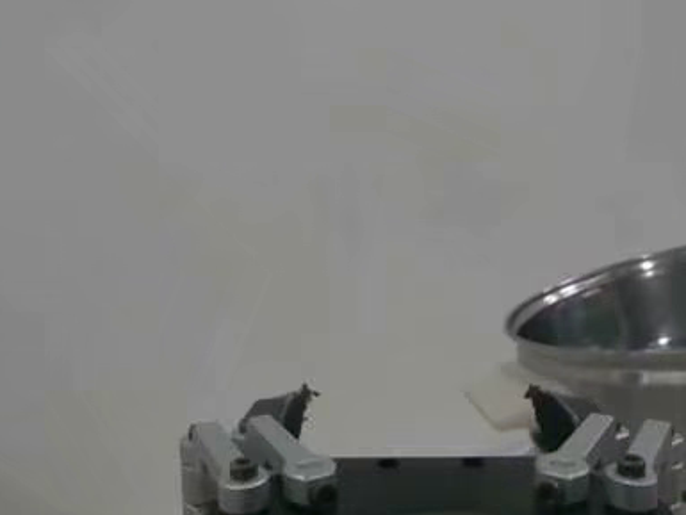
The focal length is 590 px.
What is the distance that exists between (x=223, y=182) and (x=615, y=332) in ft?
1.387

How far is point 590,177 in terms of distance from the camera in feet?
2.154

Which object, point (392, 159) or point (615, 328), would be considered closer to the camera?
point (615, 328)

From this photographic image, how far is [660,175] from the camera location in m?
0.659

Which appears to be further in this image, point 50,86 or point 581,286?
point 50,86

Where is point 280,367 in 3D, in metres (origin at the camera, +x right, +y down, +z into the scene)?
(-0.069, 0.126, 0.674)

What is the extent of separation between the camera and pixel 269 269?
66.0 centimetres

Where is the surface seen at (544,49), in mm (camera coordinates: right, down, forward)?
(226, -233, 642)

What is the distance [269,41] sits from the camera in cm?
63.3

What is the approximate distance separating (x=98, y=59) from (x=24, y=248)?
0.709 feet

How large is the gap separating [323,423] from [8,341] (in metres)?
0.357

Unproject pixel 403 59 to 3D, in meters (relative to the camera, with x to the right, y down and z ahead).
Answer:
(0.067, -0.215, 0.638)

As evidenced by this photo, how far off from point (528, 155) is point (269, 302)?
1.099ft

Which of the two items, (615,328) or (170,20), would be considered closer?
(615,328)

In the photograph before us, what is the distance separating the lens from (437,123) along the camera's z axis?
2.119 ft

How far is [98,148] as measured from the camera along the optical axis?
0.643m

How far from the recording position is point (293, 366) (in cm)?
67.3

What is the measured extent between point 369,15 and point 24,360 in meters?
0.533

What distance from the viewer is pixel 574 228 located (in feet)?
2.170

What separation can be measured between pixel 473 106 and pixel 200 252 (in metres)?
0.342

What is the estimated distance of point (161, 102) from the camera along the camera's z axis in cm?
63.8
